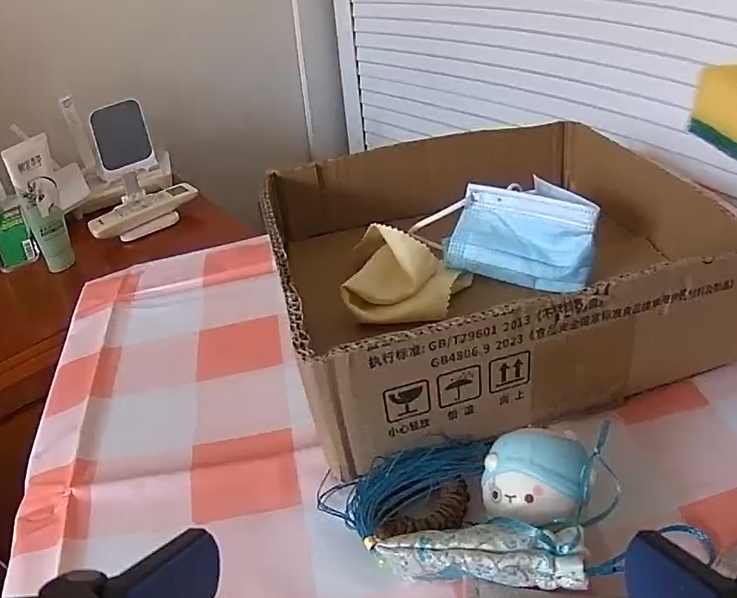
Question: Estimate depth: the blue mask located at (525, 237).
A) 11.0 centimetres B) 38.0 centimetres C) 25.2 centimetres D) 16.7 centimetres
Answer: B

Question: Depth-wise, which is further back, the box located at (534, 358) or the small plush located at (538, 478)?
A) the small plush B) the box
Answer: B

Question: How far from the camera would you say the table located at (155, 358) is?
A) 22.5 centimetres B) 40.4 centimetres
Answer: B

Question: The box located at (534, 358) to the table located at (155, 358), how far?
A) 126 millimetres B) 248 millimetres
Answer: B

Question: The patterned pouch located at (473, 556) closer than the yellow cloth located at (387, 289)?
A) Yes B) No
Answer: A

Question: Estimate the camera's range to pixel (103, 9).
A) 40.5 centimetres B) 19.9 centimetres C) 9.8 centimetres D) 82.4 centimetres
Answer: D

